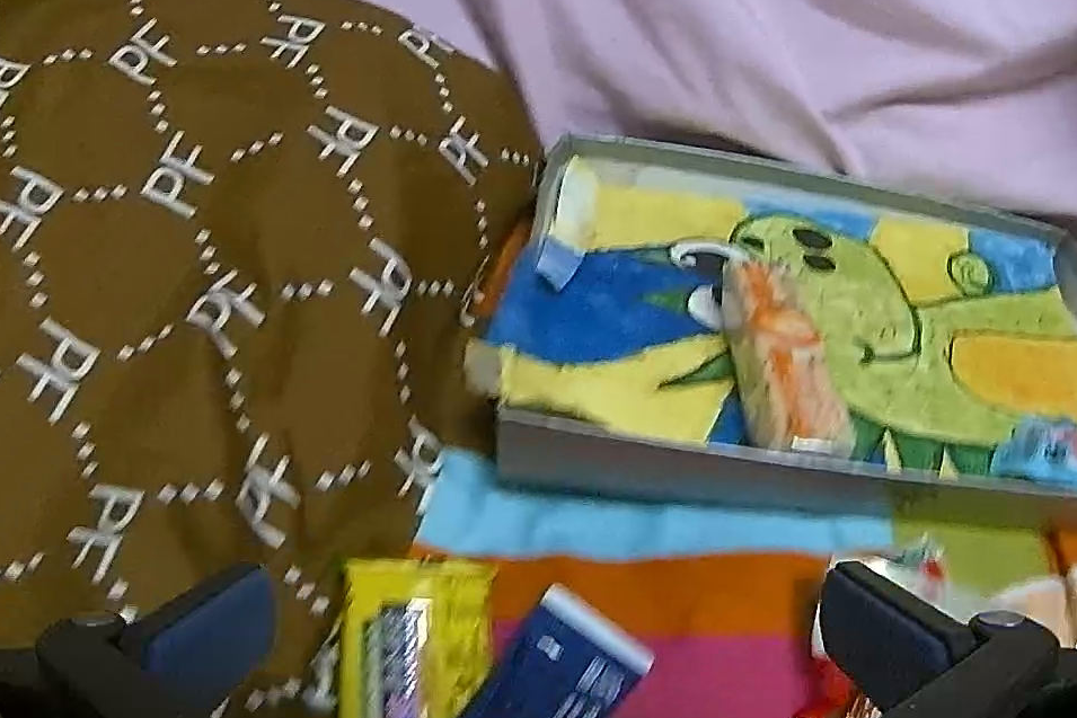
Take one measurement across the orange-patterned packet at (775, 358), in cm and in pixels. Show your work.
True size ≈ 4.1 cm
Endpoints: (734, 368), (823, 347)
Size in pixels = √((823 − 734)² + (368 − 347)²) = 91 px
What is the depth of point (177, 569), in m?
0.238
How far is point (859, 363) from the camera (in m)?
0.407
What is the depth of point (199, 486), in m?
0.261
